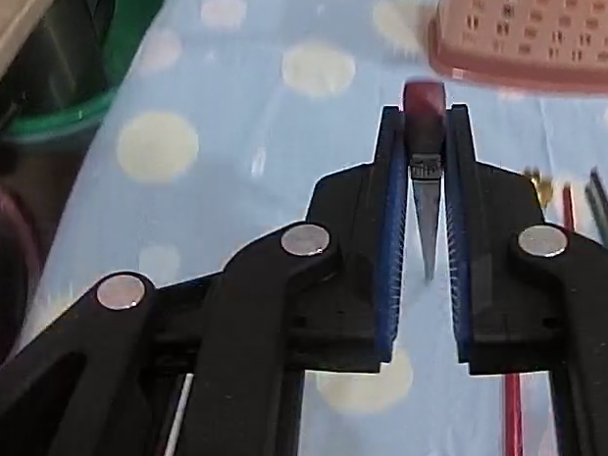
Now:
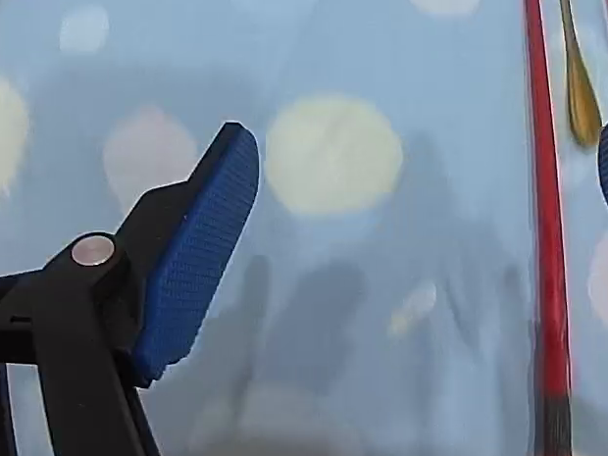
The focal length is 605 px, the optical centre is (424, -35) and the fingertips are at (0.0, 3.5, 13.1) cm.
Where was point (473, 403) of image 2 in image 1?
out of view
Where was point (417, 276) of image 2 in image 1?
[425, 451]
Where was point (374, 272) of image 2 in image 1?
[395, 450]
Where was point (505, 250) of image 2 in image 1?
[482, 432]
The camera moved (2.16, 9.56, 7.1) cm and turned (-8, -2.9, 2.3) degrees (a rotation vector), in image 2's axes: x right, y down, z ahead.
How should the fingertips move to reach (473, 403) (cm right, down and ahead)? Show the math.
Match in image 1: out of view, so can't triangulate
Depth ≈ 13.8 cm
Right of the camera ≈ 1.4 cm
Down from the camera ≈ 12.4 cm
Offset = (right, down, depth) - fingertips = (1.4, 12.4, 13.8) - (0.0, 3.5, 13.1) = (1.4, 8.9, 0.7) cm
Between the fingers? no
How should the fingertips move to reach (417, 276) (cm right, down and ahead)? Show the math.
Match in image 1: (425, 451)
Lens distortion: too large to triangulate
Depth ≈ 16.6 cm
Right of the camera ≈ -0.2 cm
Down from the camera ≈ 9.4 cm
Offset = (right, down, depth) - fingertips = (-0.2, 9.4, 16.6) - (0.0, 3.5, 13.1) = (-0.2, 5.9, 3.5) cm
Between the fingers? no
